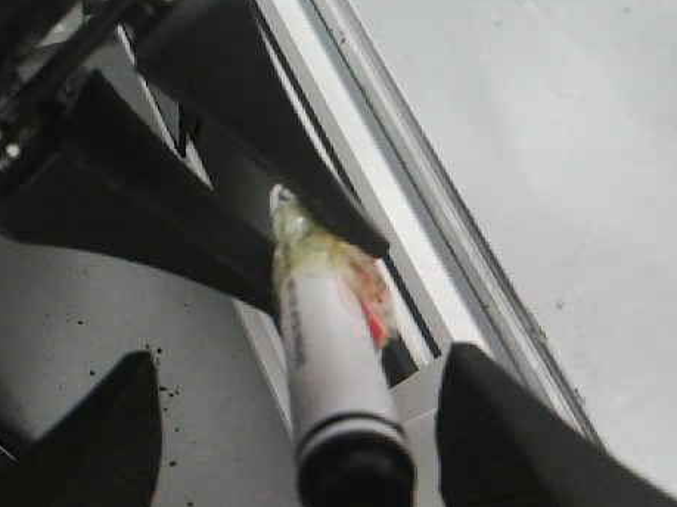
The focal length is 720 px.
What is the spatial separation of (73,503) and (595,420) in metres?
0.22

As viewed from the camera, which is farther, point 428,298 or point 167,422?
point 167,422

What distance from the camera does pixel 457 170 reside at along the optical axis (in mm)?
282

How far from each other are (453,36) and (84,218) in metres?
0.16

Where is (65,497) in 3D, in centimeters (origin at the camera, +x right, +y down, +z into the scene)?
(-2.7, 2.4, 7.3)

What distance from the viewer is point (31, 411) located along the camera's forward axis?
3.405 feet

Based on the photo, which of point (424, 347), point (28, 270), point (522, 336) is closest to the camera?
point (522, 336)

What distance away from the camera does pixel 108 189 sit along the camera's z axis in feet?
0.46

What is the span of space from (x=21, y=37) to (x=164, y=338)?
105.3 cm

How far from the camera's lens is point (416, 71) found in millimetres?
284

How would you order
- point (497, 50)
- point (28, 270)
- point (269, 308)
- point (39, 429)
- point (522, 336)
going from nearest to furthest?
point (269, 308), point (497, 50), point (522, 336), point (39, 429), point (28, 270)

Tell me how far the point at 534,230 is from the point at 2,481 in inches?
8.14

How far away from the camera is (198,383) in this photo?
3.656ft

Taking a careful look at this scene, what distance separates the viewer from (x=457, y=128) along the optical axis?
0.27 metres

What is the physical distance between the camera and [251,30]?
13.2 cm

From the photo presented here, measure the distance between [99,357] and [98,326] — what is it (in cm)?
5.0

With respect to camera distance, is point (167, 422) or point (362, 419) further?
point (167, 422)

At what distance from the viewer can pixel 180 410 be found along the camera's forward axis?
1.09 meters

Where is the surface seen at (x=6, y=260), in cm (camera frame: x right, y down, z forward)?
(-52.3, 1.0, 112.7)

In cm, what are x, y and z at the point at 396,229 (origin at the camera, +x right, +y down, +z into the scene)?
(2.7, -1.1, 33.8)

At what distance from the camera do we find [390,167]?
345 mm

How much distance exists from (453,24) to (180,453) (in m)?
0.93

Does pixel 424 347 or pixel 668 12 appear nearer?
pixel 668 12
